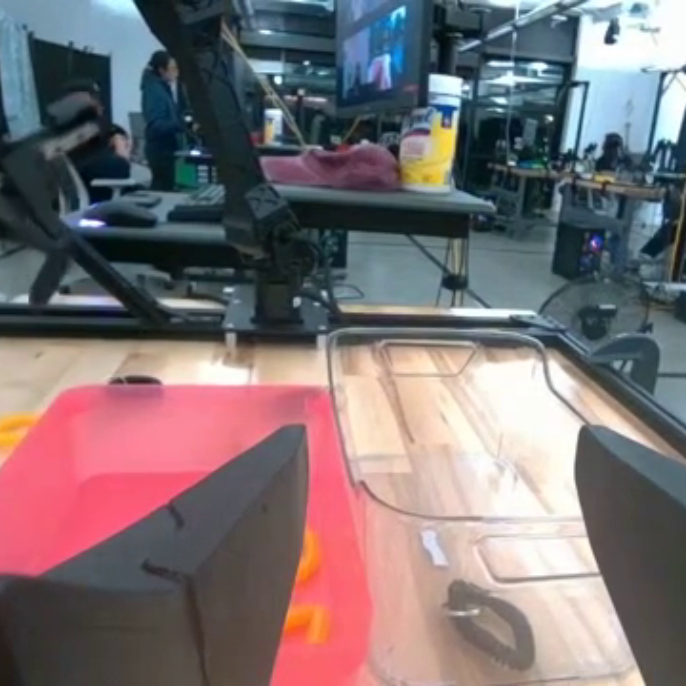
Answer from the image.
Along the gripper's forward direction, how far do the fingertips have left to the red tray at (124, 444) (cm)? Approx. 29.4 cm
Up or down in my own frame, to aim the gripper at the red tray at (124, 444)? Down
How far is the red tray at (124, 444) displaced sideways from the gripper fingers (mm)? 202 mm left
